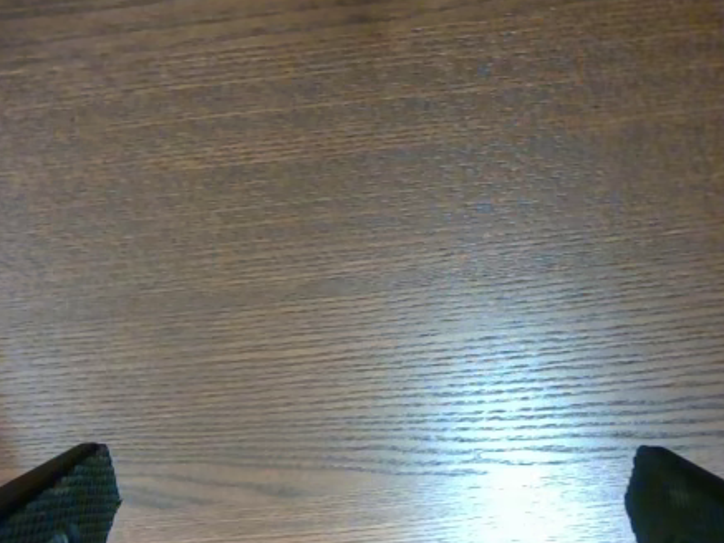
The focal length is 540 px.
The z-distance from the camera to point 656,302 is 19cm.
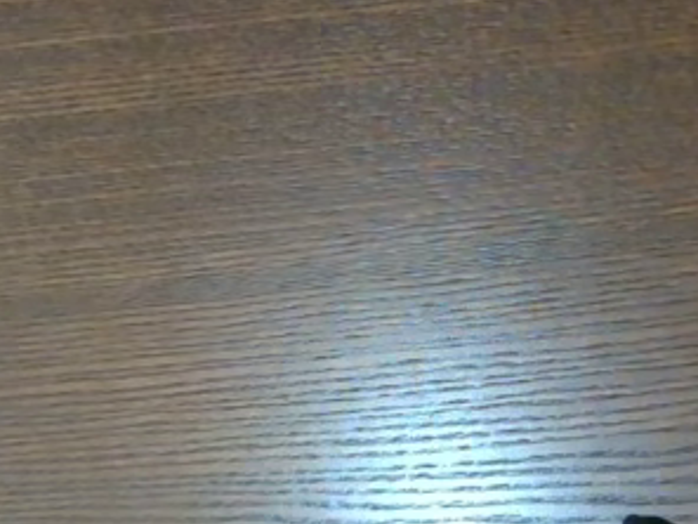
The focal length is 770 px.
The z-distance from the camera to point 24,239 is 17cm.
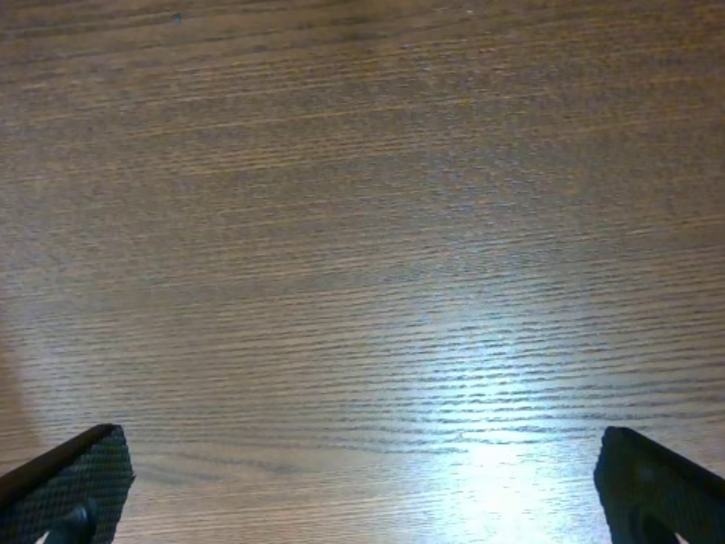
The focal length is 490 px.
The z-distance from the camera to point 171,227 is 18cm.
